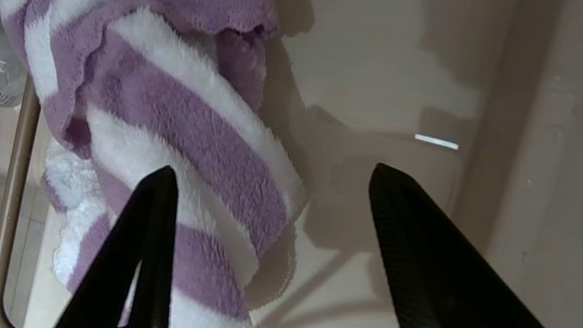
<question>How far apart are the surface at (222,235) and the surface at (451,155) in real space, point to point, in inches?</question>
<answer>5.1 in.</answer>
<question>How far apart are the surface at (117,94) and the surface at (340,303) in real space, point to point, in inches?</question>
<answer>6.2 in.</answer>
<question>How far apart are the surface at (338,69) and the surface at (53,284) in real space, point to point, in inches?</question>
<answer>7.9 in.</answer>
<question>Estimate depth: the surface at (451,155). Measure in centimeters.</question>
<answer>25.8 cm.</answer>
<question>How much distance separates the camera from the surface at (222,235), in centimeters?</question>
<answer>19.5 cm.</answer>
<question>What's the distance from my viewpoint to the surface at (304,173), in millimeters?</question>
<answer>266 mm.</answer>
